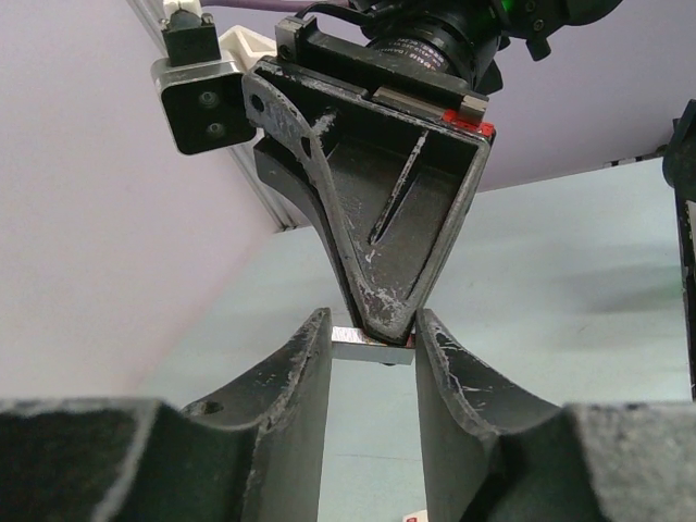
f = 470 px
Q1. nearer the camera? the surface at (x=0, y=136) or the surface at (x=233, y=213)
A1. The surface at (x=0, y=136).

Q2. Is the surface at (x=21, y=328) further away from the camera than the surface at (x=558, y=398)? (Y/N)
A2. Y.

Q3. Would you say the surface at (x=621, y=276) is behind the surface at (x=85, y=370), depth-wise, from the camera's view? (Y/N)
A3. N.

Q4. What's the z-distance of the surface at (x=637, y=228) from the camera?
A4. 47 cm.

